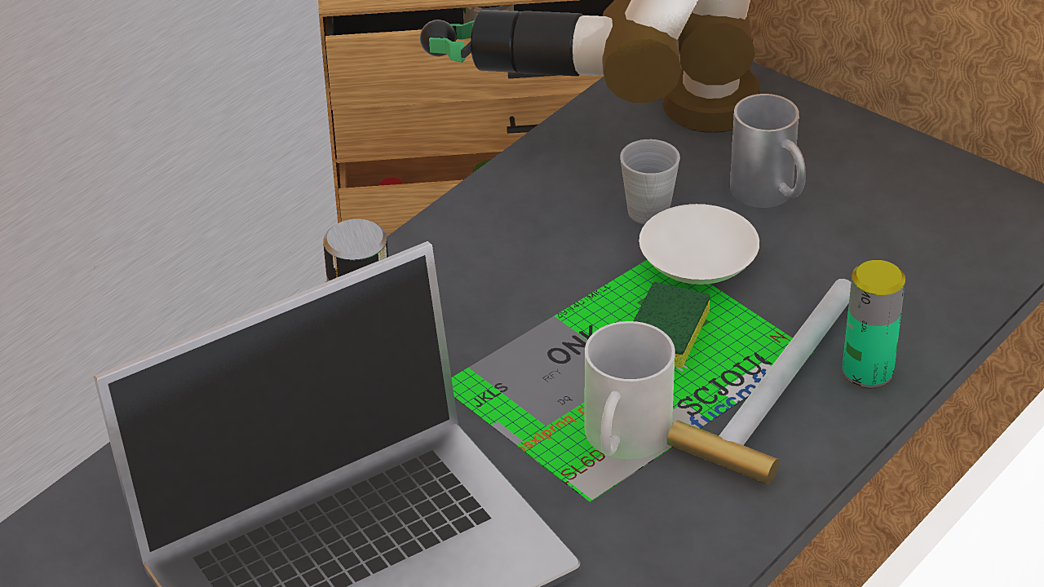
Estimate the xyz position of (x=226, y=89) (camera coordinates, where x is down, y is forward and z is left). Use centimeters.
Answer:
(-40.1, 427.8, 58.0)

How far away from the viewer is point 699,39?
2506mm

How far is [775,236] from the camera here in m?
2.433

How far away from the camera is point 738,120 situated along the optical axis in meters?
2.420

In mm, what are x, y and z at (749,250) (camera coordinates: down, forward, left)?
(-47, 2379, -249)

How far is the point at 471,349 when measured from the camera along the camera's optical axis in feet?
7.535

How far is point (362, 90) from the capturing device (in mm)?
3260

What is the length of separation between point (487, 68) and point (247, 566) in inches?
29.01

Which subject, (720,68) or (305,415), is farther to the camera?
(720,68)

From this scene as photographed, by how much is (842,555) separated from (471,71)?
0.895m

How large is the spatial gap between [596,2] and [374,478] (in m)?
1.446

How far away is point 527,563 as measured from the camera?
6.715ft

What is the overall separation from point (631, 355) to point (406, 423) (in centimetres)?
23.6

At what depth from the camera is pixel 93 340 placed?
12.188 ft

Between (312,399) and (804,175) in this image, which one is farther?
(804,175)

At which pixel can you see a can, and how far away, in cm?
(873, 324), 217.9 cm

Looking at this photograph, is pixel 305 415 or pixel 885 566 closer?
pixel 885 566

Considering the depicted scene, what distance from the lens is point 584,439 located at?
2188 mm
